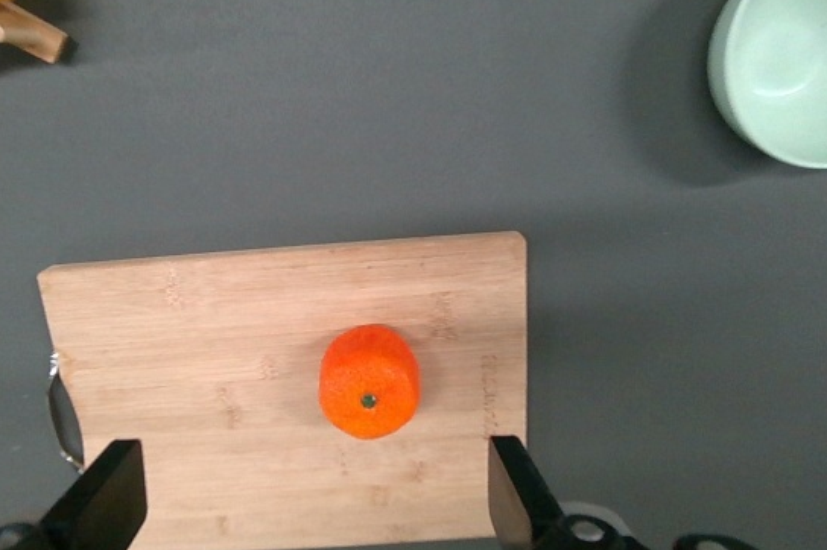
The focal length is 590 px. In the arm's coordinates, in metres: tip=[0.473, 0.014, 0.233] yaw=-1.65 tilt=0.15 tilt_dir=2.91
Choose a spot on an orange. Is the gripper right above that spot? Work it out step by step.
Orange: pixel (370, 366)
Spot straight below the gripper: (348, 263)
Gap right in the picture: about 0.014 m
Gap up in the picture: about -0.052 m
Picture right, in the arm's axes = (cos(yaw), sin(yaw)) = (cos(-1.65), sin(-1.65)) = (-0.079, -0.997)
Picture up, in the arm's axes = (-sin(yaw), cos(yaw)) = (0.997, -0.079)
Move = gap right * picture right + gap up * picture up = 0.014 * (-0.079, -0.997) + (-0.052) * (0.997, -0.079) = (-0.053, -0.010) m
Goal = tip + move = (0.473, 0.014) + (-0.053, -0.010) = (0.420, 0.004) m
Distance to move = sqrt((-0.053)^2 + (-0.010)^2) = 0.054 m
Lined up (within 0.02 m)? 0.054 >= 0.02, so no
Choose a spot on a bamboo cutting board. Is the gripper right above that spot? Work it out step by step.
Bamboo cutting board: pixel (190, 353)
Spot straight below the gripper: (348, 263)
Gap right in the picture: about -0.112 m
Gap up in the picture: about -0.065 m
Picture right, in the arm's axes = (cos(yaw), sin(yaw)) = (cos(-1.65), sin(-1.65)) = (-0.079, -0.997)
Picture up, in the arm's axes = (-sin(yaw), cos(yaw)) = (0.997, -0.079)
Move = gap right * picture right + gap up * picture up = -0.112 * (-0.079, -0.997) + (-0.065) * (0.997, -0.079) = (-0.056, 0.117) m
Goal = tip + move = (0.473, 0.014) + (-0.056, 0.117) = (0.417, 0.131) m
Distance to move = sqrt((-0.056)^2 + 0.117^2) = 0.130 m
Lined up (within 0.02 m)? 0.130 >= 0.02, so no
